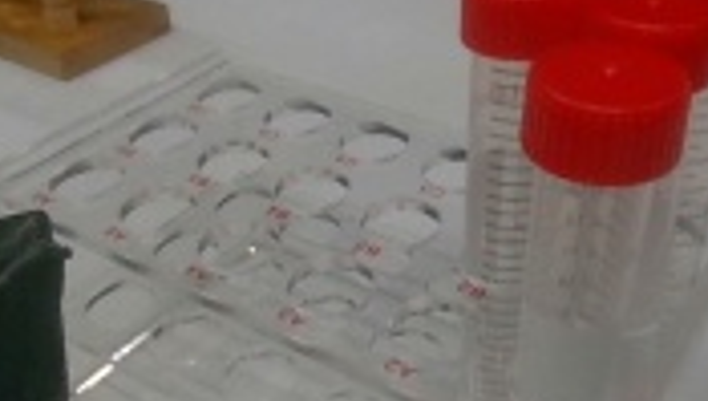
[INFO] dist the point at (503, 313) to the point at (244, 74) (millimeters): 117
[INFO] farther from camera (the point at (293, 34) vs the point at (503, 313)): point at (293, 34)
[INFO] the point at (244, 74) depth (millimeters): 246
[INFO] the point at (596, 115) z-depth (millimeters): 107
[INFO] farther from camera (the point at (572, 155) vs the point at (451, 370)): point at (451, 370)
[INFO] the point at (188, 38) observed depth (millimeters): 445
